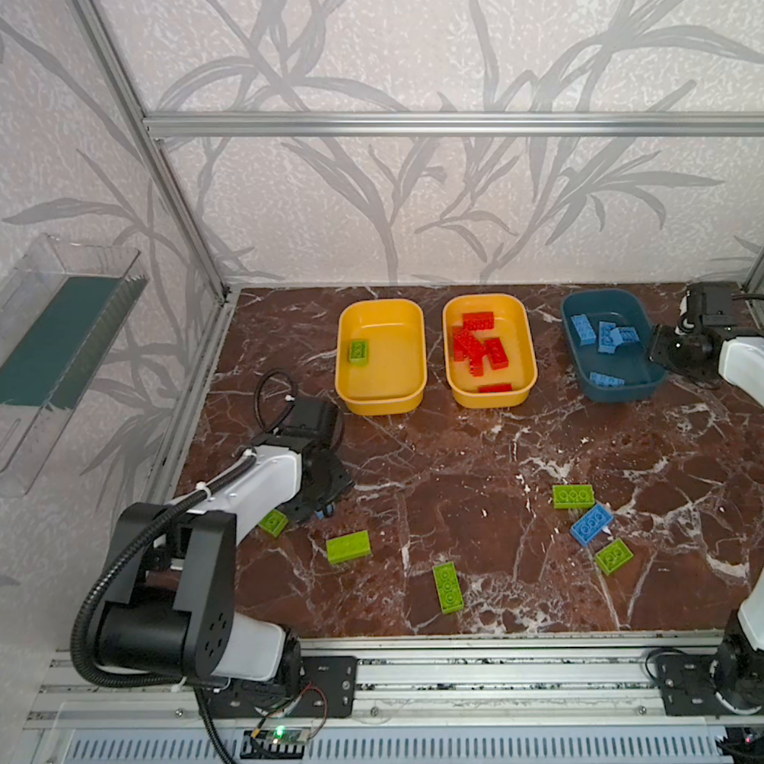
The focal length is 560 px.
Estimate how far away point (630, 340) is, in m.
1.091
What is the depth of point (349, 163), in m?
1.039
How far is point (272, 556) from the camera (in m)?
0.865
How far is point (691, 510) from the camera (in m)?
0.910
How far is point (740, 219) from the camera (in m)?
1.147
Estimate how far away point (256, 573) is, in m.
0.853
